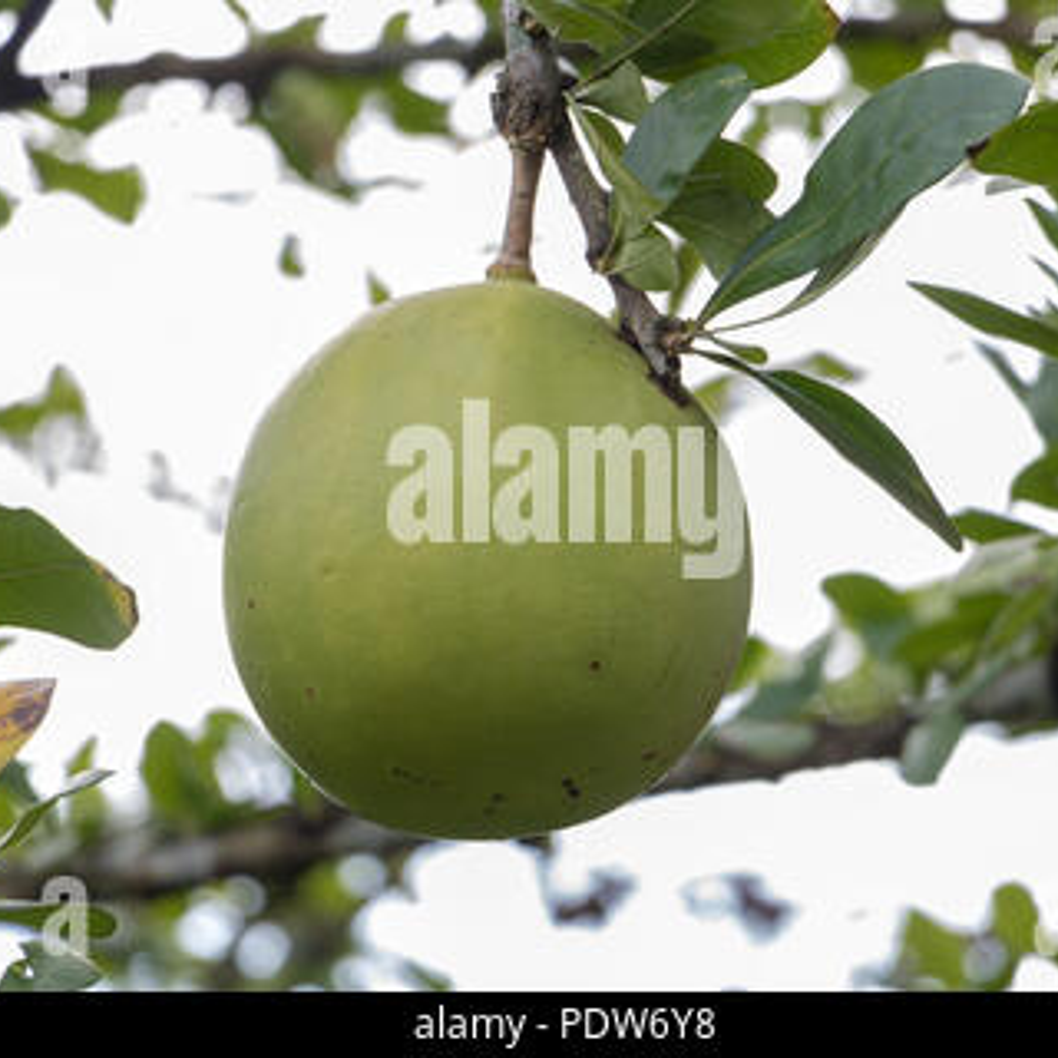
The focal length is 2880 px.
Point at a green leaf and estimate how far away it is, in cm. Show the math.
Location: (874, 173)
Edges: (702, 319), (1000, 71)
Size in pixels = √((1000 - 702)² + (319 - 71)²) = 388 px
Real size ≈ 10.1 cm
Depth = focal length × real size / size in pixels = 2880 × 10.1 / 388 = 75.0 cm
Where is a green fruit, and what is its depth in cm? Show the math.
Location: (490, 613)
Edges: (391, 302), (557, 824)
Size in pixels = √((557 - 391)² + (824 - 302)²) = 548 px
Real size ≈ 13.9 cm
Depth = focal length × real size / size in pixels = 2880 × 13.9 / 548 = 73.1 cm
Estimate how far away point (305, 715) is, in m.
0.740
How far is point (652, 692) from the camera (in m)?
0.738
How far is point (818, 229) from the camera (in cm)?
76.1
